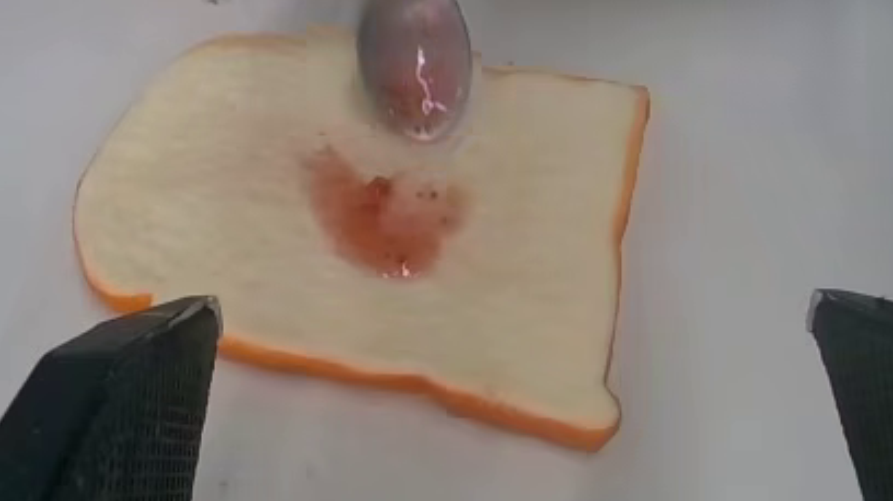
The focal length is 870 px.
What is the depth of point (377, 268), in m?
0.212
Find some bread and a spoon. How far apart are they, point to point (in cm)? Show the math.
Bread: pixel (449, 272), depth ≈ 21.1 cm
Spoon: pixel (414, 42), depth ≈ 22.8 cm
Offset in the image plane ≈ 6.1 cm
Depth offset = 22.8 - 21.1 = 1.7 cm
Straight-line distance = sqrt(offset in the image plane^2 + depth offset^2) = sqrt(6.1^2 + 1.7^2) = 6.3 cm
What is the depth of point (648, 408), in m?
0.198
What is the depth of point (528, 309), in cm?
20.5
